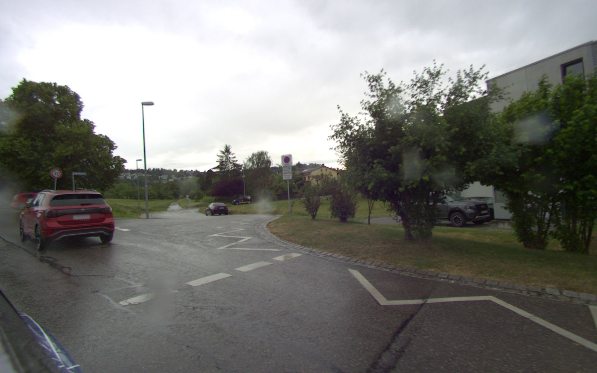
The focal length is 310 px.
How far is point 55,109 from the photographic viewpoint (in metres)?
25.8

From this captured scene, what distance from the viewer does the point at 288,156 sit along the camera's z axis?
56.8 feet

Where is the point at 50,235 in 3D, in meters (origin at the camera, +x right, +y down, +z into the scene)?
(-5.63, 1.12, 7.17)

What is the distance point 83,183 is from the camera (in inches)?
1037

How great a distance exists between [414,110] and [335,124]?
1.62 meters

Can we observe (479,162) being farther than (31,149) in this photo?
No

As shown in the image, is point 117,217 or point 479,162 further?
point 117,217

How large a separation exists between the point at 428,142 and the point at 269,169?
67799 mm

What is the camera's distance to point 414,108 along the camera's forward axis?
22.0 ft

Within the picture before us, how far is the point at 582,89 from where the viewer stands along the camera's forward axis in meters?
6.12

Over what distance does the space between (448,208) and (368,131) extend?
2382 millimetres

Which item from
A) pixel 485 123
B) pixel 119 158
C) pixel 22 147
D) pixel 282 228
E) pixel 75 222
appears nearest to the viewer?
pixel 485 123

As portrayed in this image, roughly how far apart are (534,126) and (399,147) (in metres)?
2.96

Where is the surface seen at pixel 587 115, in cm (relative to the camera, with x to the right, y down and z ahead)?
(537, -124, 566)

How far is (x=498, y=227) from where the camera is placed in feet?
47.1

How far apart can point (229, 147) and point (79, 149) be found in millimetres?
56098

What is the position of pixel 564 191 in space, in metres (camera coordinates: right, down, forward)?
(5.69, 0.13, 6.52)

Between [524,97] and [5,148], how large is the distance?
1091 inches

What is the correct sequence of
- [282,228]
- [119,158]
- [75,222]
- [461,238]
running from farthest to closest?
1. [119,158]
2. [282,228]
3. [461,238]
4. [75,222]

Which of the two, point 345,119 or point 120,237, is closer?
point 345,119

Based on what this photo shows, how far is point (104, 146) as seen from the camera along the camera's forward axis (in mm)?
25563

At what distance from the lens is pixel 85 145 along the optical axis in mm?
23304

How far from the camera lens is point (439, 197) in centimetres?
584
